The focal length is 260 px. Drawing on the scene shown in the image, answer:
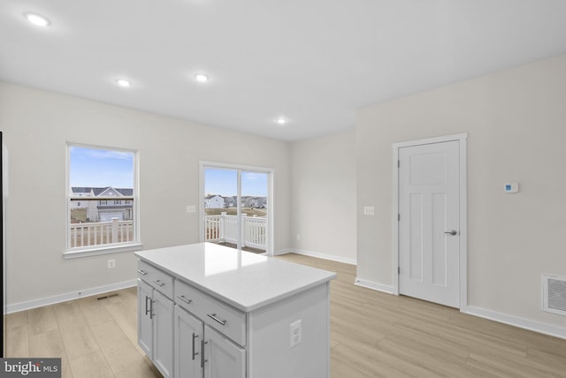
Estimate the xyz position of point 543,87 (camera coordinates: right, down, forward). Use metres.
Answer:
(2.59, -1.01, 2.59)

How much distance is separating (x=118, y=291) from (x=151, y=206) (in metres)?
1.28

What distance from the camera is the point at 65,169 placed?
3.43m

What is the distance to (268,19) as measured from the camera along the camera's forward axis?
2027mm

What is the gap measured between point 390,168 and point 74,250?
4444 mm

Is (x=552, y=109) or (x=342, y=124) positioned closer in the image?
(x=552, y=109)

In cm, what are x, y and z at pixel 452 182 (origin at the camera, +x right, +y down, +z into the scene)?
(203, -8, 313)

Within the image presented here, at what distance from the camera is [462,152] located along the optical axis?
3.05 meters

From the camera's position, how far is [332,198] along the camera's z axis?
562 centimetres

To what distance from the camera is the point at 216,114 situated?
169 inches

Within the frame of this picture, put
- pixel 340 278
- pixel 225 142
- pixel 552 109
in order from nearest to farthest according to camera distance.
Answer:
pixel 552 109 < pixel 340 278 < pixel 225 142

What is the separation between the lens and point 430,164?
3.32 m

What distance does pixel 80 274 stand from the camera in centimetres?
348

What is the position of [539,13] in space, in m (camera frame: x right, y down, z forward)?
(1.91, -1.31, 1.95)

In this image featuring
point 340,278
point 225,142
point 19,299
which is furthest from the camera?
point 225,142

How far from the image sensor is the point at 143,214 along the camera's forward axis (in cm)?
401

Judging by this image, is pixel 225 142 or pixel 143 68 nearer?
pixel 143 68

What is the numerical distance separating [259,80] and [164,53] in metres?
1.04

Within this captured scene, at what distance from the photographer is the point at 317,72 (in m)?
2.89

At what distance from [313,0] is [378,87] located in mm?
1751

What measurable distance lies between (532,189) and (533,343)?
4.76ft

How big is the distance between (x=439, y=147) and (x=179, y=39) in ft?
10.2
